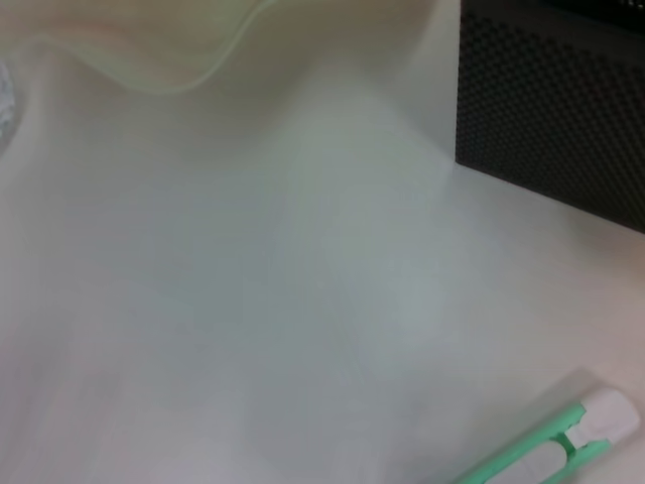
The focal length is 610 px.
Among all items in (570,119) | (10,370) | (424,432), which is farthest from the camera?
(10,370)

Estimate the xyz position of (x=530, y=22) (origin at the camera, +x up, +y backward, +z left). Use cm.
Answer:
(4.1, -11.5, -3.8)

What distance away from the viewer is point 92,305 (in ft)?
0.778

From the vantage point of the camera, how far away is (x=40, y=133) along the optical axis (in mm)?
257

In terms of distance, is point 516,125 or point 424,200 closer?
point 516,125

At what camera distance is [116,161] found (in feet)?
0.808

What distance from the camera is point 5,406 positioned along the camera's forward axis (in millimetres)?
238

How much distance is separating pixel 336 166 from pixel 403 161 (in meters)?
0.025

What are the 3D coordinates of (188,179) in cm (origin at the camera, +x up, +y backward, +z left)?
(2.5, -23.8, 5.5)

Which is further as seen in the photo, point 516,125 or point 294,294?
point 294,294

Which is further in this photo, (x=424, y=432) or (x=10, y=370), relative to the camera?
(x=10, y=370)

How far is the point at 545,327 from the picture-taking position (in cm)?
20.3

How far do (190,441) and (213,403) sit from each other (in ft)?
0.050

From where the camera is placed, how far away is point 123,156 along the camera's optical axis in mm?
246

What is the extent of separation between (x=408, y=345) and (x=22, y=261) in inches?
6.21

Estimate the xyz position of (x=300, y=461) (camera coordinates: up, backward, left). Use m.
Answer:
(-0.075, -0.211, 0.010)

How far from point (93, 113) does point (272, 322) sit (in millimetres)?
116

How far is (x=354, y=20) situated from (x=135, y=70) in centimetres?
9.2

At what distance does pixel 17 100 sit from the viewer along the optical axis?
26.4 centimetres

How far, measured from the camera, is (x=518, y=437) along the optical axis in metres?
0.198

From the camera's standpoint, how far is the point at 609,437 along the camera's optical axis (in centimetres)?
18.6

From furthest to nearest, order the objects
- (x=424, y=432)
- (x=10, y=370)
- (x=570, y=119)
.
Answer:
1. (x=10, y=370)
2. (x=424, y=432)
3. (x=570, y=119)

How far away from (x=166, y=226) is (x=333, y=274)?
0.069 m
